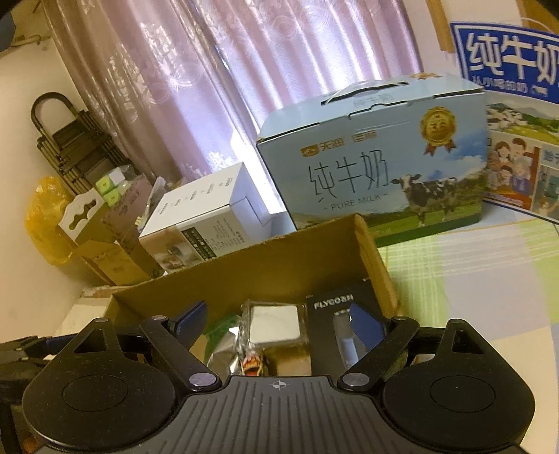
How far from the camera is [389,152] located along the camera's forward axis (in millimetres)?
254

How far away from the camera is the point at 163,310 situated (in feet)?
1.061

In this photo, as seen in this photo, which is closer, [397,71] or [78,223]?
[397,71]

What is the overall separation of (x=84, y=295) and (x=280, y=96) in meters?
1.543

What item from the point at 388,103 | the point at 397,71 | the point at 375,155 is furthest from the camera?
the point at 397,71

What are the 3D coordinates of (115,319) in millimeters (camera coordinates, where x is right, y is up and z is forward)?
(-218, -103, 289)

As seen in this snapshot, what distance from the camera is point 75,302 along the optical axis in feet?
4.027

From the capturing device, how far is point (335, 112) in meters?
0.247

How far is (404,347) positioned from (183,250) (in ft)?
1.221

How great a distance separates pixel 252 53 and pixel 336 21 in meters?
0.407

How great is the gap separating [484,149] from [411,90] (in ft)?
0.376

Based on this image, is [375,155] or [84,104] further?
[84,104]

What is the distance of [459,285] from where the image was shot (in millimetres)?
261

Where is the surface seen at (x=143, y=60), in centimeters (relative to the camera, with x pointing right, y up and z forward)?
(-72.7, 97.0, 100.6)

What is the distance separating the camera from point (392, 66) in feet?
2.735

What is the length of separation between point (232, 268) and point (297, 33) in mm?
1124

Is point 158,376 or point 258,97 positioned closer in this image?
point 158,376

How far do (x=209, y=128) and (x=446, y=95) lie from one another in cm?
130.0

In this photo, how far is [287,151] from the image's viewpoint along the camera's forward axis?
269 mm

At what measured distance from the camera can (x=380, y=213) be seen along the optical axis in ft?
1.027

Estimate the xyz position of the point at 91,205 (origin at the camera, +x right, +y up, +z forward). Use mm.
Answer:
(-1021, 198, 1144)

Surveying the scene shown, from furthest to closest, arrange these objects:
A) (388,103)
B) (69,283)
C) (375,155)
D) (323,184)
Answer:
(69,283), (323,184), (375,155), (388,103)

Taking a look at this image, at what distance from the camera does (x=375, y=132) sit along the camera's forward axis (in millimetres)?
241
